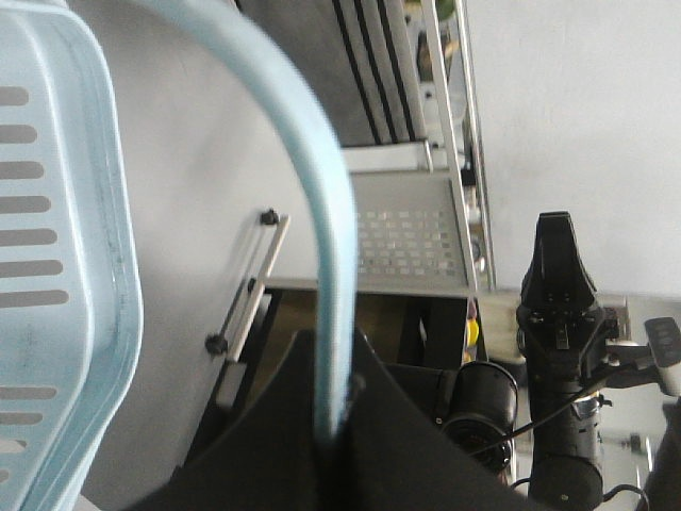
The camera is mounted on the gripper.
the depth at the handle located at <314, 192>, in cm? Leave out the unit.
8.2
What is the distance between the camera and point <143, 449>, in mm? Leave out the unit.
1305
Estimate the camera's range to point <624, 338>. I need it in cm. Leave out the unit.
42.7
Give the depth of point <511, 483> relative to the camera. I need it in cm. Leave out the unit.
47.0
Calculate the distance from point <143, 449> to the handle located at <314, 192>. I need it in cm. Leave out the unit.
141.1
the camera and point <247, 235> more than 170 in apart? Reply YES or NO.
NO
